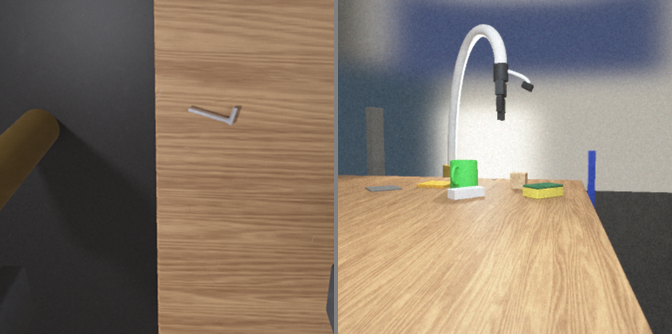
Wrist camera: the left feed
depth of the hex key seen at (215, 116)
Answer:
about 0.348 meters
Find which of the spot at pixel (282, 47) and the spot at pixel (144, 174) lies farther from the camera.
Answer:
the spot at pixel (144, 174)
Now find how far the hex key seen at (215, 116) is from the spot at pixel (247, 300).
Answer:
about 0.182 meters
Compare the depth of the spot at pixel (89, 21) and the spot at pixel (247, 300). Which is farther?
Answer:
the spot at pixel (89, 21)
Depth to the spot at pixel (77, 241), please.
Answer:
about 1.232 meters
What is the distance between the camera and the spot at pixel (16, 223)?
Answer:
about 1.224 meters
